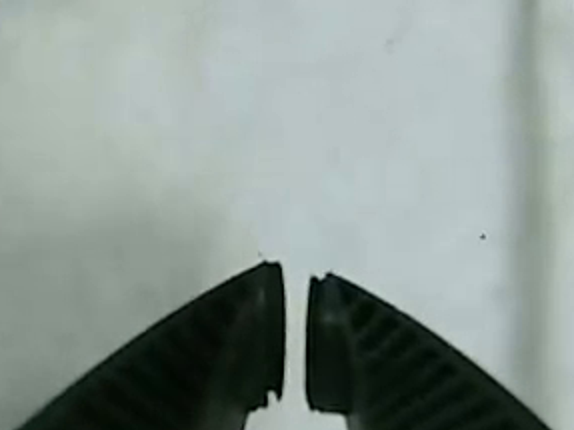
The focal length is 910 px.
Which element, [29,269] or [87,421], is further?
[29,269]

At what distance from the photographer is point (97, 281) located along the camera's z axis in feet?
0.540

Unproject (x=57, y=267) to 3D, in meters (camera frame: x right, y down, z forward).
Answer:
(-0.041, 0.009, 0.164)

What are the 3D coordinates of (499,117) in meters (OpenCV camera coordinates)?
(0.043, -0.020, 0.181)

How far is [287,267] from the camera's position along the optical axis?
6.70 inches

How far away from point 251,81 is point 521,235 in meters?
0.061

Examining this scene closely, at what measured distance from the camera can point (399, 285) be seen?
171 mm

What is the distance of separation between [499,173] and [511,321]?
0.029 meters

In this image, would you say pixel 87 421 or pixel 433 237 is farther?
pixel 433 237

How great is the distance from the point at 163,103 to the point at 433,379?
0.088 m

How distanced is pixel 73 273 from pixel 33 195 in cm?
1.6

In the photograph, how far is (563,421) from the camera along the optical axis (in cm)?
16.8

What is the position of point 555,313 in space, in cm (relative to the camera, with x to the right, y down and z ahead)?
(5.1, 1.8, 17.2)

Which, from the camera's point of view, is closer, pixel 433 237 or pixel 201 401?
pixel 201 401

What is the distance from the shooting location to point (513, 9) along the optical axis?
0.618 feet

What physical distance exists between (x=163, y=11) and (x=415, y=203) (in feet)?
0.206

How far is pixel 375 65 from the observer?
18.1 cm

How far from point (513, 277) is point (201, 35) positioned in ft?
0.251

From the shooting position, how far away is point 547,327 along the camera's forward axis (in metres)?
0.171

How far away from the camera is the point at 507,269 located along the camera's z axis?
17.3 cm

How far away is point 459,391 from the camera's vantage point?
10.7 centimetres
